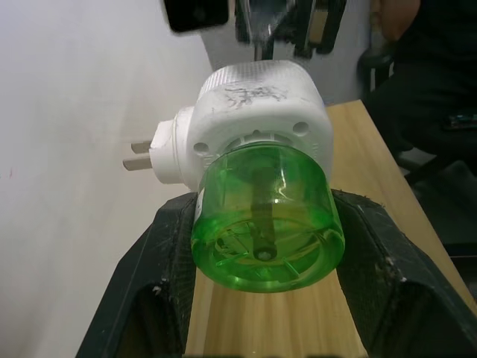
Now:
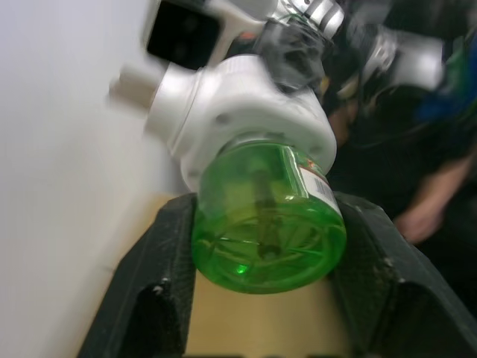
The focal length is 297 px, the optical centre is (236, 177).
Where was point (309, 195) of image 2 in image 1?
moved
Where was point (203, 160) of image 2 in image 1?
moved
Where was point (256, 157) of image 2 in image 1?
moved
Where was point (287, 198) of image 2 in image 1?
moved
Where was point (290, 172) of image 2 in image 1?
moved
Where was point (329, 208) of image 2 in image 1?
on the gripper
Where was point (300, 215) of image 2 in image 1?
on the gripper
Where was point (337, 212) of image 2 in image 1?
on the gripper
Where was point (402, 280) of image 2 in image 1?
on the gripper
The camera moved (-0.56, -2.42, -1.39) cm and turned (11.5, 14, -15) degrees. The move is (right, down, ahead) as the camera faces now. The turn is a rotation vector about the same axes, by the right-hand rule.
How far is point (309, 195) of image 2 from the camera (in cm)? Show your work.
Match in image 1: it moved, so can't triangulate
Depth by eye ≈ 7.1 cm
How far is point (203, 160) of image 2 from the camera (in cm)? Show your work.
Match in image 1: it moved, so can't triangulate
Depth by eye ≈ 10.3 cm
